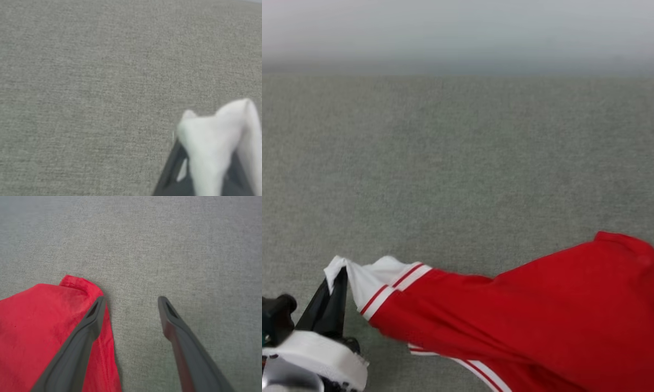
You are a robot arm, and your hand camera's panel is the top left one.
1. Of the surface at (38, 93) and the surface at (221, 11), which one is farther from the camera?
The surface at (221, 11)
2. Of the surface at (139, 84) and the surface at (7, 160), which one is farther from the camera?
The surface at (139, 84)
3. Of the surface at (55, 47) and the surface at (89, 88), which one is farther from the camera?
The surface at (55, 47)
